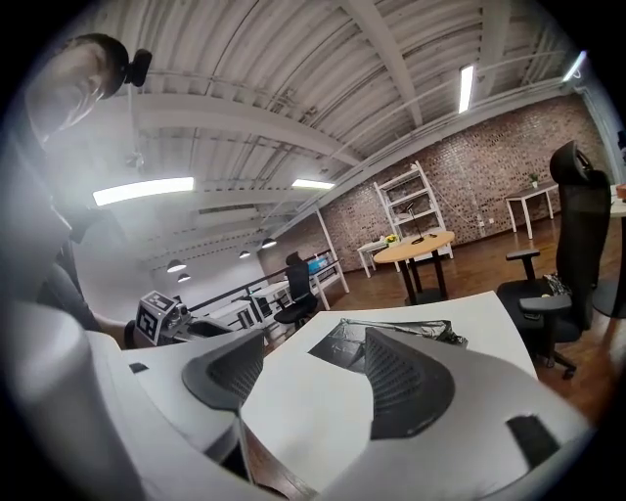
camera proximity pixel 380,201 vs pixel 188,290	Pixel 380,201.
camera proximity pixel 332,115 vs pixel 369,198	Pixel 332,115.
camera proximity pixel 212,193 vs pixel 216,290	Pixel 212,193.
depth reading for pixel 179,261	288 cm.
